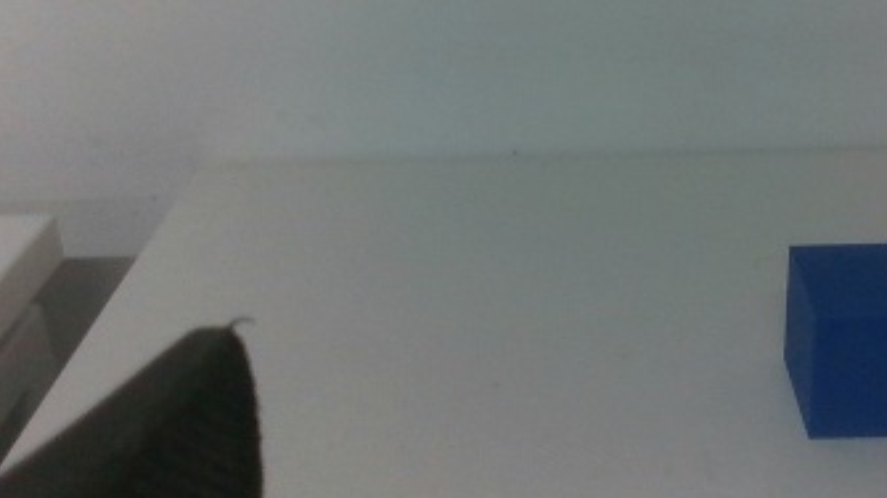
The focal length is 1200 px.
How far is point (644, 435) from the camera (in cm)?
43.5
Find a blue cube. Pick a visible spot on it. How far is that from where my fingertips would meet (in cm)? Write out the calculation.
Where the fingertips would meet: at (618, 408), depth ~ 11.9 cm
Blue cube: at (875, 335), depth ~ 41.2 cm
Ahead = object depth - fingertip depth = 41.2 - 11.9 = 29.3 cm
Right of the fingertips ~ 9.8 cm
Down from the fingertips ~ 5.1 cm
Total distance = sqrt(ahead**2 + right**2 + down**2) = sqrt(29.3**2 + 9.8**2 + 5.1**2) = 31.3 cm
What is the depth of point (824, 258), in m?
0.450
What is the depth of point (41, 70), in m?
0.642
